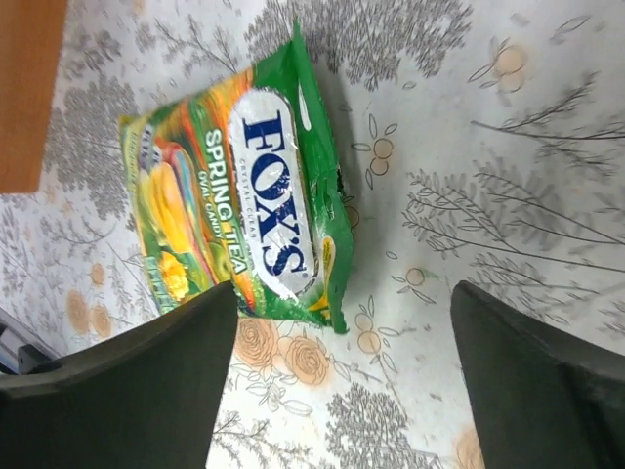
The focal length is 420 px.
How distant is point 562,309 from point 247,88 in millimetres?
165

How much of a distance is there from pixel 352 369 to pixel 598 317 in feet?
0.371

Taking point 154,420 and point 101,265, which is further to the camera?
point 101,265

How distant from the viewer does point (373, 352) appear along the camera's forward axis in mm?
201

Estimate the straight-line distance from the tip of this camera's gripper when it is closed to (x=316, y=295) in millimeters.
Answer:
53

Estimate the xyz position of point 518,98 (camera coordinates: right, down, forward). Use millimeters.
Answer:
(76, -51, 151)

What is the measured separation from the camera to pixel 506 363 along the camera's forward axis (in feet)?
0.308

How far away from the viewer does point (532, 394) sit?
8.0cm

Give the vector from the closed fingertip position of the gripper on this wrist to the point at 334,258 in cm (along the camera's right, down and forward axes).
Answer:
(-0.1, -0.9, 4.0)

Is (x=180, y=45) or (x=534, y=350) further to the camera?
(x=180, y=45)

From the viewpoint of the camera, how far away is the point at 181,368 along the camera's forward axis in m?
0.101

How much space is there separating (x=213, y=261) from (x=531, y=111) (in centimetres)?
16.8

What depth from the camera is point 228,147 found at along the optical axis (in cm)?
20.7

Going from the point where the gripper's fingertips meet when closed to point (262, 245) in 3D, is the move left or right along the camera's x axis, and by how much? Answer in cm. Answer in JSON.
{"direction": "left", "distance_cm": 3.5}

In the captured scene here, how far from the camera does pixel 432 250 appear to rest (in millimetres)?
178

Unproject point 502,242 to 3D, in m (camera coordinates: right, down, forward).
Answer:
(0.074, 0.003, 0.159)

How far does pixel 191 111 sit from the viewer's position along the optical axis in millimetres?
223

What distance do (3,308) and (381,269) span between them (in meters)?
0.478

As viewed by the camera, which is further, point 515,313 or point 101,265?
point 101,265

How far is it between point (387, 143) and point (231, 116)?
0.075 m

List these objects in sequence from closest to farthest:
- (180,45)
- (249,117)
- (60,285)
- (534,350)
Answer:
(534,350)
(249,117)
(180,45)
(60,285)

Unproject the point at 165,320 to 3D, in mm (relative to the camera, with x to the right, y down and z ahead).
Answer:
(-36, 22, 108)

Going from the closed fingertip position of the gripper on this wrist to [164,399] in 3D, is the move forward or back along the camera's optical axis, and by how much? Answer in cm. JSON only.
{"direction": "back", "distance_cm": 5.7}

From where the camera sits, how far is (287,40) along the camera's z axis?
21.2 cm

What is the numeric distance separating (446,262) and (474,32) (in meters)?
0.091

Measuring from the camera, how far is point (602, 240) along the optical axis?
0.139 metres

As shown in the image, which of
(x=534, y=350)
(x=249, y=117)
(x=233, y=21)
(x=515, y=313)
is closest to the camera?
(x=534, y=350)
